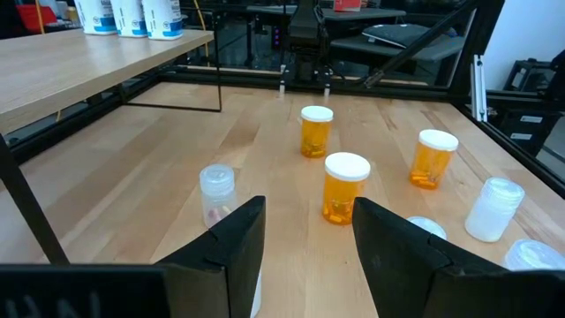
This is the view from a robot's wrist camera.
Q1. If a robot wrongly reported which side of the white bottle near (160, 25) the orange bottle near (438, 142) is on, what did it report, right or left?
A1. left

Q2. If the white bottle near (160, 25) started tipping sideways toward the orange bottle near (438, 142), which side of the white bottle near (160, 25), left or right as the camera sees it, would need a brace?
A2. right

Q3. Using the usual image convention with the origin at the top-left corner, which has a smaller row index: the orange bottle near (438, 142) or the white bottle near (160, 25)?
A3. the white bottle

